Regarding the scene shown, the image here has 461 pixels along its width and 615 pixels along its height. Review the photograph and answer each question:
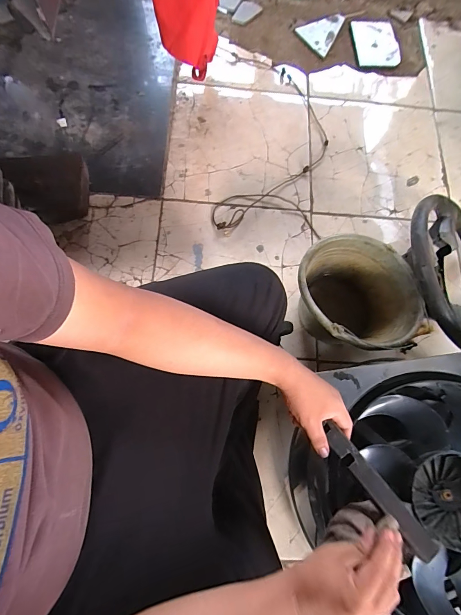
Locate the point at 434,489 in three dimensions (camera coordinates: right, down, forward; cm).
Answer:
(33.8, 30.2, 54.6)

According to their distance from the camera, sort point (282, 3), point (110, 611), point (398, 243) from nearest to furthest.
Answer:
point (110, 611) < point (398, 243) < point (282, 3)

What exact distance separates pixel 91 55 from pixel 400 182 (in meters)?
0.911

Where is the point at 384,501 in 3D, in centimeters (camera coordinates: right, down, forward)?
(21.1, 26.7, 45.1)

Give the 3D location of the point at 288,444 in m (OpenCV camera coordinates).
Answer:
(0.125, 0.295, 0.706)

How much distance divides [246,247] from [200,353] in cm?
45.2

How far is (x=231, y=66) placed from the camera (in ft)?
3.002

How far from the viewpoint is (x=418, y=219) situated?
646 millimetres

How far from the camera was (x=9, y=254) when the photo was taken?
0.832 feet

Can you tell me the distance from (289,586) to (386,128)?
3.401 feet

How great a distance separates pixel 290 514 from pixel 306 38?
1.219 metres

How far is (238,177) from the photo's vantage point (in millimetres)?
871

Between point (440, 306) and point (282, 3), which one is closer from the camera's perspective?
point (440, 306)

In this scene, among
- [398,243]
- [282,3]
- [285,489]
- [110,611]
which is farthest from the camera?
[282,3]

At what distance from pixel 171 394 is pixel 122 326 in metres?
0.122

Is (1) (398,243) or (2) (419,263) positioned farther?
(1) (398,243)

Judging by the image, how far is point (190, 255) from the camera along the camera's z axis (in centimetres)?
81.4

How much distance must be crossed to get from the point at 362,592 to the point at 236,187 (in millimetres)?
814

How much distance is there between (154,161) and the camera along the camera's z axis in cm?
86.5

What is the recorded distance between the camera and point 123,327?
15.18 inches

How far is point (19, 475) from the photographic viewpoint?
288 mm

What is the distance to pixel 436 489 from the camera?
0.545 metres
